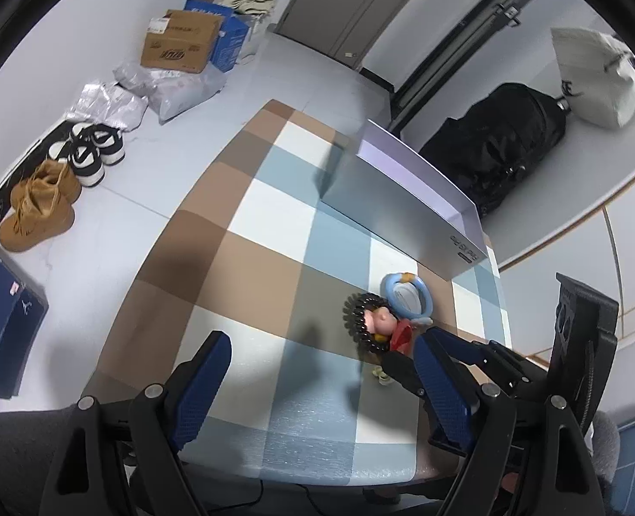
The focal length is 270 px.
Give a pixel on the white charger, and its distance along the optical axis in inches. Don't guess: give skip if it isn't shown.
skip

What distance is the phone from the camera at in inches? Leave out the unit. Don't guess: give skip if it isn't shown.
skip

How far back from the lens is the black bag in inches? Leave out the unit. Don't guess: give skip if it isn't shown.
16.0

